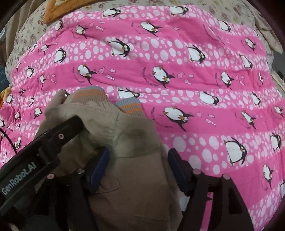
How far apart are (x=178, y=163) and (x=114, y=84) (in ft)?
0.749

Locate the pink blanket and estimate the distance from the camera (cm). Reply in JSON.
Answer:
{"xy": [196, 70], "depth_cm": 21.6}

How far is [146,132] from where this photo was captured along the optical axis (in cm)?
12.5

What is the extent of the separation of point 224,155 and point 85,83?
1.097 ft

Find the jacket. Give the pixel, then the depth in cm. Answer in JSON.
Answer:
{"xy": [128, 160], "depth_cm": 12.0}

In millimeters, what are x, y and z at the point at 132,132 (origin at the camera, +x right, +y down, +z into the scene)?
(-6, 12, 126)

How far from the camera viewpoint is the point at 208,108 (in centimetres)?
19.2

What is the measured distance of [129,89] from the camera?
247 mm

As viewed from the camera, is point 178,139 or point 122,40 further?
point 122,40

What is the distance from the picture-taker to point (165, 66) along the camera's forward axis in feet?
0.730

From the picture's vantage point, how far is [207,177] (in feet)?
0.215

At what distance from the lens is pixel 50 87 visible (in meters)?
0.249

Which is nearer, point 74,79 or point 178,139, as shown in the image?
point 178,139

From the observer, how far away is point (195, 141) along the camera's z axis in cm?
14.2

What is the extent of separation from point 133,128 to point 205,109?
0.529 ft

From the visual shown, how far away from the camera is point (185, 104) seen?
0.661 ft

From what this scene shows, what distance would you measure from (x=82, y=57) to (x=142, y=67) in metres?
0.160

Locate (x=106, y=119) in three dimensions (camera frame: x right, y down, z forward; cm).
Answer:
(-3.8, -0.2, 12.9)

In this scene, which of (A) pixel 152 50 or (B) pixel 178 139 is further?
(A) pixel 152 50
